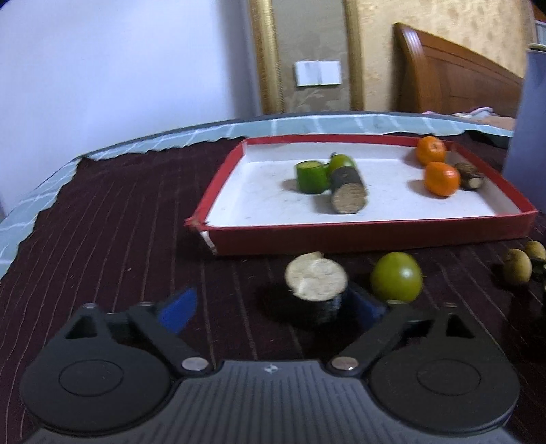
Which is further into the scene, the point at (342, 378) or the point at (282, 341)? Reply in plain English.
The point at (282, 341), I'd say.
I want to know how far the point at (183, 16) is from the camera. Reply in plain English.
24.1 inches.
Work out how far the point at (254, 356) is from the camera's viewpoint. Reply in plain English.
Approximately 5.2 inches.
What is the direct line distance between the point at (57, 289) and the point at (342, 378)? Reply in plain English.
Approximately 10.2 inches.
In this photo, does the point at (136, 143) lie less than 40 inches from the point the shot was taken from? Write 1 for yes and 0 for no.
1
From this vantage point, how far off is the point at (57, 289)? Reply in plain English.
Roughly 7.1 inches.
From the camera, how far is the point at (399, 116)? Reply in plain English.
Looks like 20.2 inches.
